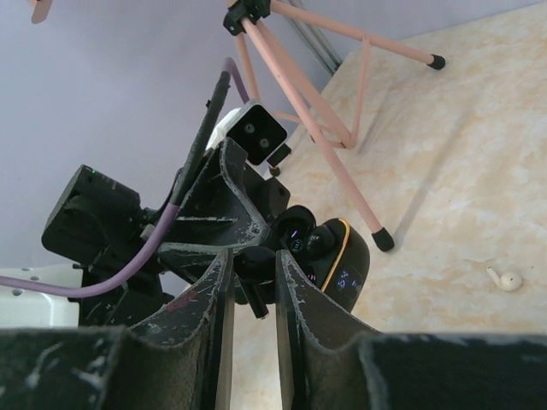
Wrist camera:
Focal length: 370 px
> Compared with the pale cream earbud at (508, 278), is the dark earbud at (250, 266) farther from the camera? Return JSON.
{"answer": false}
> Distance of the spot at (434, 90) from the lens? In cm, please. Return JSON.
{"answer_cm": 55.3}
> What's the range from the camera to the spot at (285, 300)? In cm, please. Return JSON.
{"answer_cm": 9.5}
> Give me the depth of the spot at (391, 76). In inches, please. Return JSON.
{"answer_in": 25.7}
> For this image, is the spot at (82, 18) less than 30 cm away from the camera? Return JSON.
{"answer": false}
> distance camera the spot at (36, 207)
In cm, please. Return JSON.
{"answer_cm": 59.0}
